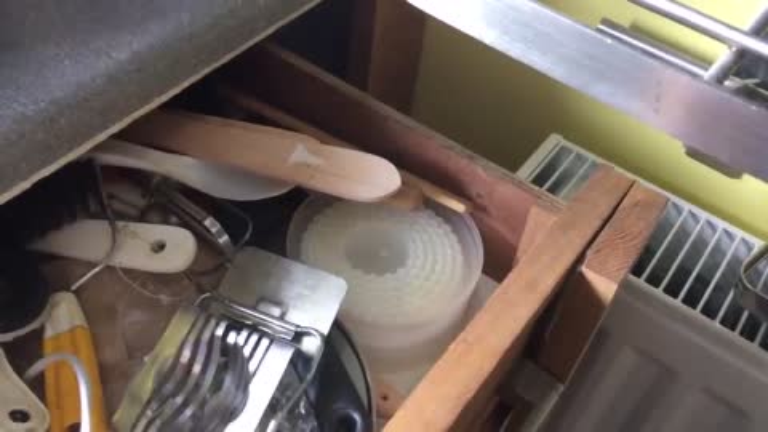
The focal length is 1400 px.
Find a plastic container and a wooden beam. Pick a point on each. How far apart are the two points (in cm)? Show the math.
Plastic container: at (394, 274), depth ≈ 79.8 cm
Wooden beam: at (599, 280), depth ≈ 72.7 cm
Difference in the image plane ≈ 10.6 cm
Depth difference = 79.8 - 72.7 = 7.1 cm
Distance = √(difference in the image plane² + depth difference²) = √(10.6² + 7.1²) = 12.8 cm
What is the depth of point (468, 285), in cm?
79.2
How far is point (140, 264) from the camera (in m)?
0.753
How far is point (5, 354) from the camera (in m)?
0.724
